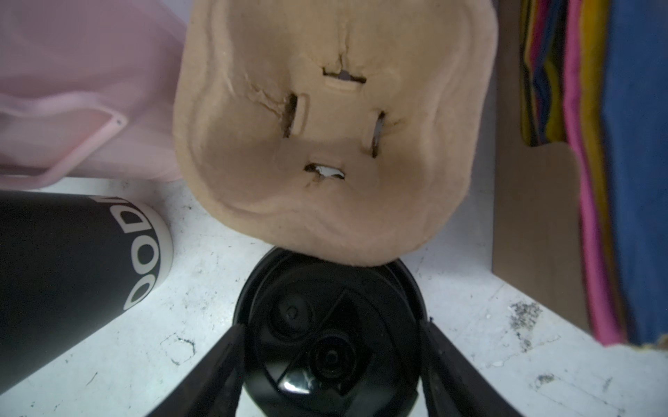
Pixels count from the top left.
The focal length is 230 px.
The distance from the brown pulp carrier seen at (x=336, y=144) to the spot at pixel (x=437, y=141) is 55 millimeters.
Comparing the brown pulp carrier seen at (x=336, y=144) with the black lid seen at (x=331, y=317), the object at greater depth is the brown pulp carrier.
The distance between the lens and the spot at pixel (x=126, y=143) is 91 millimeters.
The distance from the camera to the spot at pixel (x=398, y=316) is 90 millimeters.
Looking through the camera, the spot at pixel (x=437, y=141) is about 79 millimeters away.
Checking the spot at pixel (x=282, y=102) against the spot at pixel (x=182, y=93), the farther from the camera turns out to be the spot at pixel (x=282, y=102).
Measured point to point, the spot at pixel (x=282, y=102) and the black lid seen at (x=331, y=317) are 93 millimeters apart.
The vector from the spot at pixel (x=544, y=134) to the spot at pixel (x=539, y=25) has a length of 41 millimeters.
